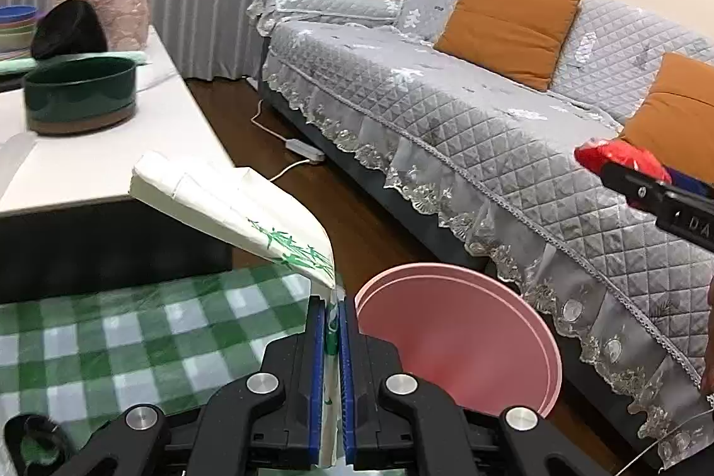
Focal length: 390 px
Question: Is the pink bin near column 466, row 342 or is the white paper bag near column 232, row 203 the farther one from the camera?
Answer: I think the pink bin.

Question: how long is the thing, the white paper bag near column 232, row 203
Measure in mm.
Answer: 68 mm.

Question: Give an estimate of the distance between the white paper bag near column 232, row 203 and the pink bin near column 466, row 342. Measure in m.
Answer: About 0.480 m apart.

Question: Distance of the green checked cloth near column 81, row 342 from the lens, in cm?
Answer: The depth is 25.2 cm.

